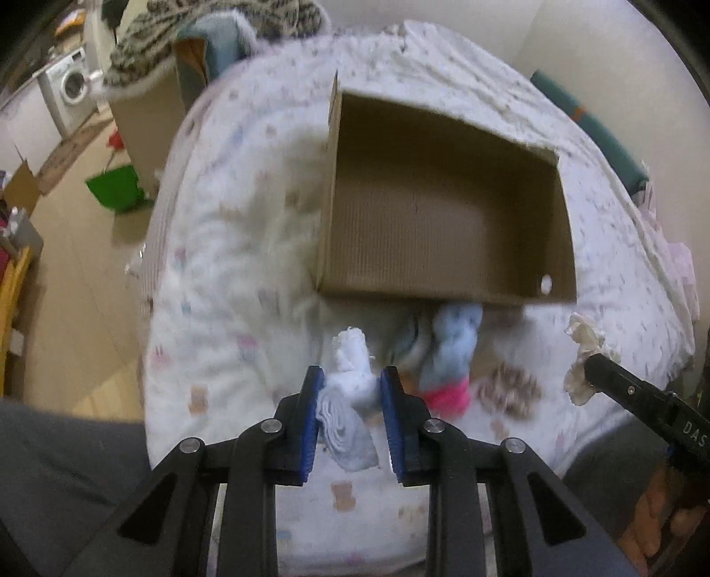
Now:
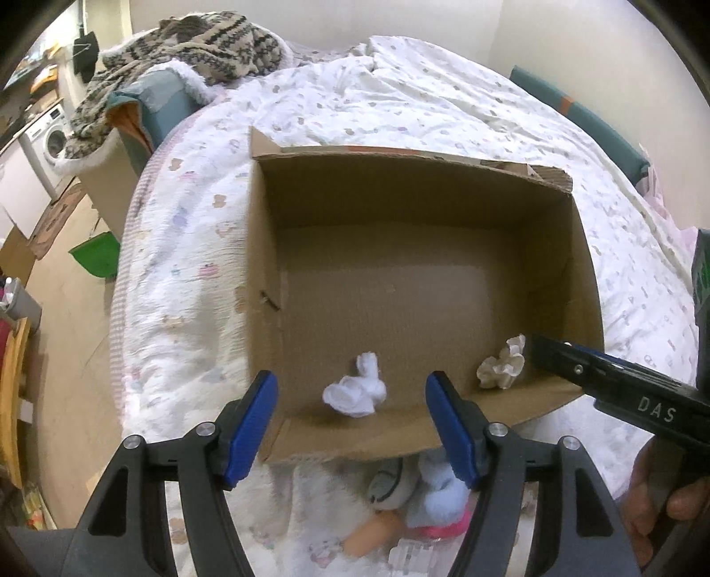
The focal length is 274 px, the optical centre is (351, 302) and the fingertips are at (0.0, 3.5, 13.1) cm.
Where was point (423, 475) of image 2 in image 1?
[435, 334]
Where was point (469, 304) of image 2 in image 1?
[470, 234]
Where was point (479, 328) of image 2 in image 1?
[476, 253]
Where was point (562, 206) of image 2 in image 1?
[548, 176]
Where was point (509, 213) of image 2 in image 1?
[507, 175]
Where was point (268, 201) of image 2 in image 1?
[337, 125]
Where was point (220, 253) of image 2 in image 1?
[273, 166]
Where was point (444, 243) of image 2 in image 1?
[455, 188]
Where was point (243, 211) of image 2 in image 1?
[292, 141]
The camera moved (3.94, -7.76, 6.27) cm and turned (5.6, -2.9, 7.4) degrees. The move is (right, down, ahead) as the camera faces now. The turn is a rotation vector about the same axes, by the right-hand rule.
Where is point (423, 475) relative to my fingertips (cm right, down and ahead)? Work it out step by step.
Same point in image 1: (435, 334)
Lens distortion: too large to triangulate
Depth ≈ 15.2 cm
Right of the camera ≈ 4.8 cm
Down from the camera ≈ 11.6 cm
From the fingertips = (right, down, depth) - fingertips = (4.8, 11.6, 15.2) - (0.0, 3.5, 13.1) = (4.8, 8.1, 2.1) cm
Is that point where the fingertips would close? no
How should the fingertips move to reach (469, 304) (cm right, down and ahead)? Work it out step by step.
Same point in image 1: (470, 234)
Lens distortion: too large to triangulate
Depth ≈ 25.7 cm
Right of the camera ≈ 11.8 cm
Down from the camera ≈ 0.3 cm
From the fingertips = (right, down, depth) - fingertips = (11.8, 0.3, 25.7) - (0.0, 3.5, 13.1) = (11.8, -3.2, 12.6) cm
Is that point where the fingertips would close? no
